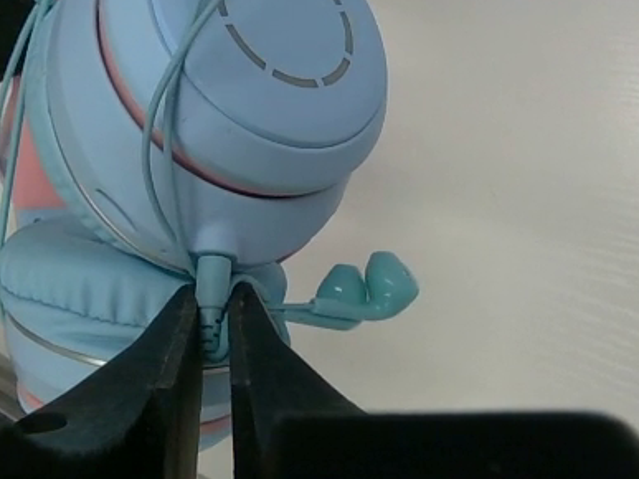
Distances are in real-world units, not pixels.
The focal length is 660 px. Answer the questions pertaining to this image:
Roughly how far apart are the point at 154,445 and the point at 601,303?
0.860ft

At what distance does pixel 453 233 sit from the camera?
334 millimetres

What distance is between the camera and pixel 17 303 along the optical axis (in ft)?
0.482

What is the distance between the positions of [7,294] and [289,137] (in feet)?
0.262

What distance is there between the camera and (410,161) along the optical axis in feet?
1.135

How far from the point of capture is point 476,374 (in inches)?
12.75

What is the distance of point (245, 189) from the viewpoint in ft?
0.427

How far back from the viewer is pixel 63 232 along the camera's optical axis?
15.0cm

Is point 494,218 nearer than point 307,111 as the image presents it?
No

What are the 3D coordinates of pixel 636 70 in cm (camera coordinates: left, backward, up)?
(-13.9, -30.3, 7.5)

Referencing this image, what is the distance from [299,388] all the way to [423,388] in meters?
0.258

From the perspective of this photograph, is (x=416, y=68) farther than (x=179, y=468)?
Yes

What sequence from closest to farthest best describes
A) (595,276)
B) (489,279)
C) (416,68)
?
(595,276) → (489,279) → (416,68)

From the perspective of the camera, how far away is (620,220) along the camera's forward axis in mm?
302

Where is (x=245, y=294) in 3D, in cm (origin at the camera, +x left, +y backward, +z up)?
(1.6, -13.6, -1.1)

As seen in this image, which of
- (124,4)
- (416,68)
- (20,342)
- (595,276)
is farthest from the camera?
(416,68)

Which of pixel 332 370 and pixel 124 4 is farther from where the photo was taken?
pixel 332 370

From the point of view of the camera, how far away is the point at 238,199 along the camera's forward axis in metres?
0.131

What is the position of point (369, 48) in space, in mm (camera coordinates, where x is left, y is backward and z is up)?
(-11, -144, 42)

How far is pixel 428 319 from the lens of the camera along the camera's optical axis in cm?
33.6

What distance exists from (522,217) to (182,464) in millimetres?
242

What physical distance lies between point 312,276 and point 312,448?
0.329m

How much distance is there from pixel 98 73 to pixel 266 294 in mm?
59
